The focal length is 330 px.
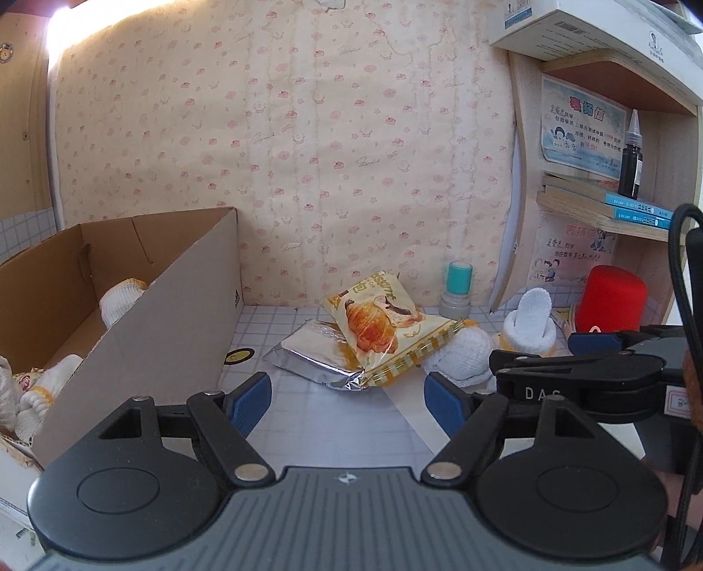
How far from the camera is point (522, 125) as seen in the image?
0.886 feet

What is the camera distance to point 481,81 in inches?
10.37

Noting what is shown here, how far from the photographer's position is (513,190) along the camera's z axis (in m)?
0.318

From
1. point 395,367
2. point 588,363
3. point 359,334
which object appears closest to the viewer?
point 588,363

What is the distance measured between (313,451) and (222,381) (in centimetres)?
10.7

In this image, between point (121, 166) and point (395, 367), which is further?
point (121, 166)

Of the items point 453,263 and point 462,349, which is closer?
point 462,349

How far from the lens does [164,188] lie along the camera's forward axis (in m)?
0.313

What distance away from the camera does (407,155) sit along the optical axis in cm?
30.6

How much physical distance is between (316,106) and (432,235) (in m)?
0.184

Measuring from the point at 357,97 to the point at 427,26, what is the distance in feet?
0.369

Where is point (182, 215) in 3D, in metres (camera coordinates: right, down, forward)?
(-0.181, -0.091, 0.321)

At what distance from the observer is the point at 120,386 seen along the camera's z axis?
11.1cm

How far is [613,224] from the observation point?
0.660ft

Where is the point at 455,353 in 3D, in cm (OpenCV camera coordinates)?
(7.9, 4.1, 22.9)

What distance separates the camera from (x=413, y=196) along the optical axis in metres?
0.326

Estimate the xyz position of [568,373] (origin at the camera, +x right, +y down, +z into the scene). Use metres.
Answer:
(0.101, 0.035, 0.122)

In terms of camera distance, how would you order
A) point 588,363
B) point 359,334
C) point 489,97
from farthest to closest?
point 489,97, point 359,334, point 588,363

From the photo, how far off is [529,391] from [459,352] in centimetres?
9.4

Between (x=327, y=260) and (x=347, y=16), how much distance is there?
10.67 inches

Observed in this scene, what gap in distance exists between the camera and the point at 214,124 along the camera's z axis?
284 millimetres

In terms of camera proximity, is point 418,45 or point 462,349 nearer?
point 462,349

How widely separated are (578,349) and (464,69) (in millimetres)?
286
